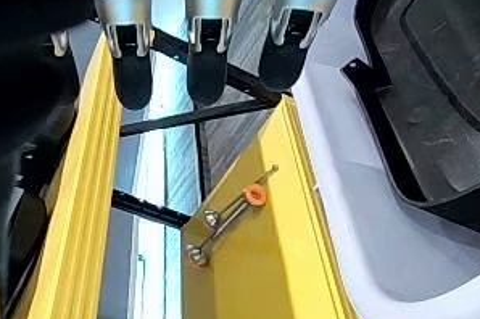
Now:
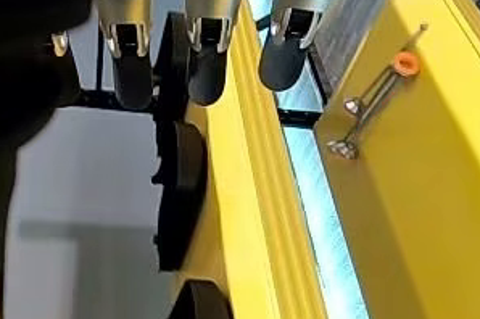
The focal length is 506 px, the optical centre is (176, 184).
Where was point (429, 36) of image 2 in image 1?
[276, 177]
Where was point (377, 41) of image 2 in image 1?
[241, 168]
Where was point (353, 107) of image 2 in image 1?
[212, 219]
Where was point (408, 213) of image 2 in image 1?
out of view
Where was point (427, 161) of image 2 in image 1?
[255, 286]
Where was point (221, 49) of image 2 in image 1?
on the gripper
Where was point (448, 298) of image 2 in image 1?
out of view
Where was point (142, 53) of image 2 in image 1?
on the gripper
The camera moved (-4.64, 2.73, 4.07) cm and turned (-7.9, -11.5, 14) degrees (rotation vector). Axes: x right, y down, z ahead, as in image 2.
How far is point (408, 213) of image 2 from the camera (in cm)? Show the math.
In image 1: out of view, so can't triangulate
Depth by eye ≈ 68.0 cm
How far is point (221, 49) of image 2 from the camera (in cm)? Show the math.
In image 1: it moves with the camera, so can't triangulate
Depth by eye ≈ 16.3 cm
